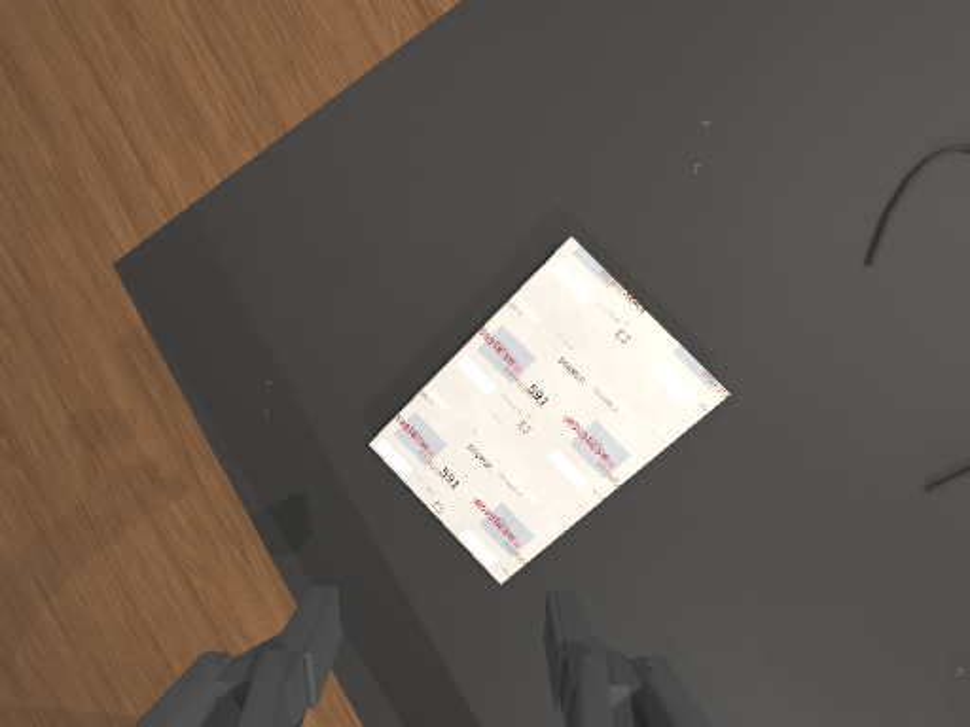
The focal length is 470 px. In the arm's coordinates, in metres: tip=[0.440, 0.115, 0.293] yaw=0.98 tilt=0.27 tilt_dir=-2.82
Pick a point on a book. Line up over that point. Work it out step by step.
Book: pixel (546, 411)
Going straight down, the gripper lands at: (528, 425)
Offset right in the picture ~ 0.014 m
Offset up in the picture ~ 0.012 m
Picture right, in the arm's axes = (cos(yaw), sin(yaw)) = (cos(0.98), sin(0.98)) = (0.557, 0.830)
Picture up, in the arm's axes = (-sin(yaw), cos(yaw)) = (-0.830, 0.557)
Move = offset right * picture right + offset up * picture up = 0.014 * (0.557, 0.830) + 0.012 * (-0.830, 0.557) = (-0.002, 0.018) m
Goal = tip + move = (0.440, 0.115) + (-0.002, 0.018) = (0.438, 0.133) m
Length of the move = sqrt((-0.002)**2 + 0.018**2) = 0.018 m
Lined up before moving (within 0.02 m)? 0.018 < 0.02, so yes
